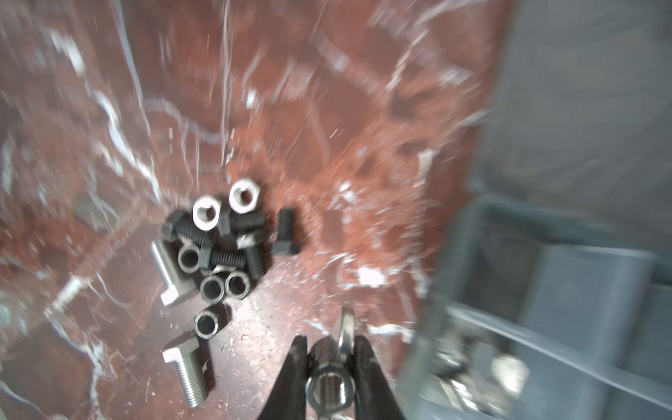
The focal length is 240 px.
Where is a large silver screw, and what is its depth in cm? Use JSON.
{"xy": [180, 353], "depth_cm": 17.8}
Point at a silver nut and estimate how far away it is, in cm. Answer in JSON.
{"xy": [243, 204], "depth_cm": 19.5}
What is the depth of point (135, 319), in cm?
20.8
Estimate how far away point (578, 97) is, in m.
0.18
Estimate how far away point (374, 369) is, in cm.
6.9
